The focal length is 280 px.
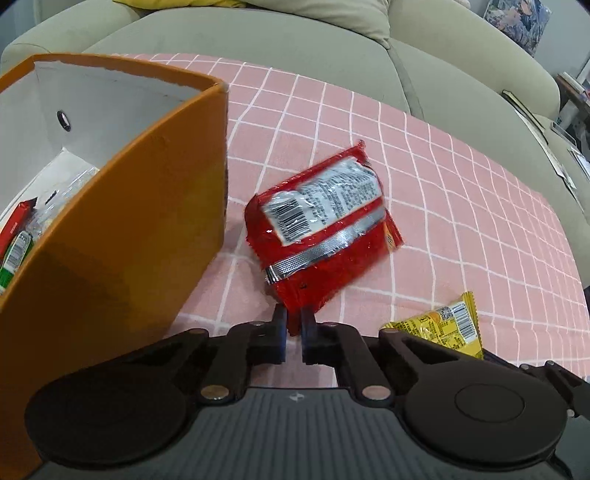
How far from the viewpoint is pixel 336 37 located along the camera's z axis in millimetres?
462

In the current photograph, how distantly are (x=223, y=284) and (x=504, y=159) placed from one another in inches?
20.32

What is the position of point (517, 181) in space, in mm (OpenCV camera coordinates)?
(372, -110, 339)

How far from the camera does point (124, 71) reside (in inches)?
3.67

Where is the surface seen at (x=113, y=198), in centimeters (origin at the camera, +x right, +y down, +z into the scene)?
(-4.9, -1.3, 6.1)

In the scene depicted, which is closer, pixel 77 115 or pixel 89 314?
pixel 89 314

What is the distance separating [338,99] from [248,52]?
176mm

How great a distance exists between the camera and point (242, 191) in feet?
0.667

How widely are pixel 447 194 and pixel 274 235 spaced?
8.51 inches

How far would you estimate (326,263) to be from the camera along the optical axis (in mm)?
151

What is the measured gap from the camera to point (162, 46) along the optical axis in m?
0.330

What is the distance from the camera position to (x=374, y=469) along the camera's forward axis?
0.036 m

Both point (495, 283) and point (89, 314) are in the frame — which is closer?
point (89, 314)

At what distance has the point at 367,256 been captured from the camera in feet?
0.541

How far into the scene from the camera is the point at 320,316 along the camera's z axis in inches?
6.58

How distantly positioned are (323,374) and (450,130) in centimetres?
41.6

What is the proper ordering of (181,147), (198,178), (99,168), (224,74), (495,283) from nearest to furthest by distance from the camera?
(181,147) → (198,178) → (99,168) → (495,283) → (224,74)

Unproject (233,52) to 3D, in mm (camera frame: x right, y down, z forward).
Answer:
(-95, -297, 336)

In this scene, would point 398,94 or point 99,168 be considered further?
point 398,94

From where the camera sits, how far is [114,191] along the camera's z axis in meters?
0.061

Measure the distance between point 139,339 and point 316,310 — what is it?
9.8 centimetres

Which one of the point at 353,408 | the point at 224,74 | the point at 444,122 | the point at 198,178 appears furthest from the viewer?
the point at 444,122

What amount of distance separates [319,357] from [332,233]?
7.2 cm
